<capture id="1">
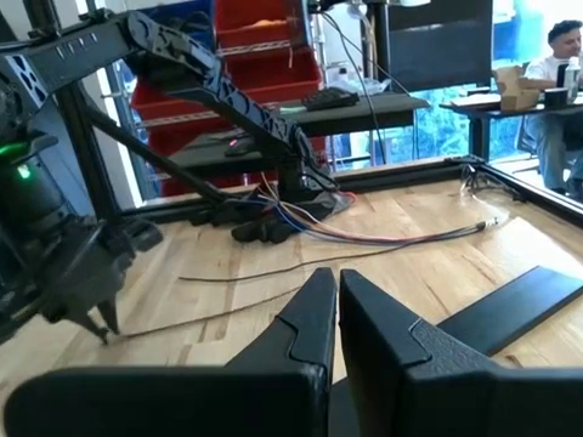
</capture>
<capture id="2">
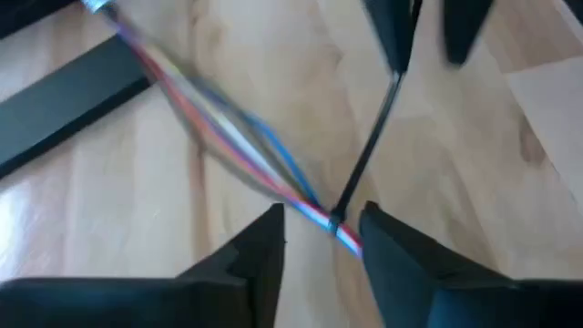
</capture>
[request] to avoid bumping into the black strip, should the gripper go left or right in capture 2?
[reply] Right.
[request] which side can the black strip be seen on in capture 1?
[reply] Right.
